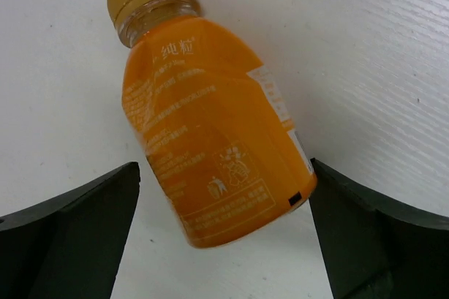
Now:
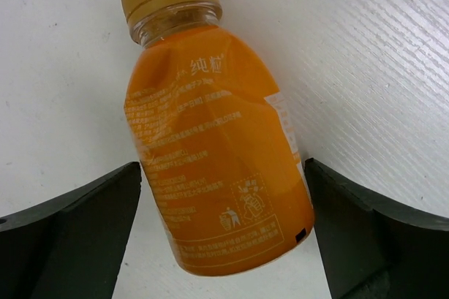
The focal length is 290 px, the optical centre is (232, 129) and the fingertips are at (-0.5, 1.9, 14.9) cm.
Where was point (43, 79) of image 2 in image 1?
[53, 83]
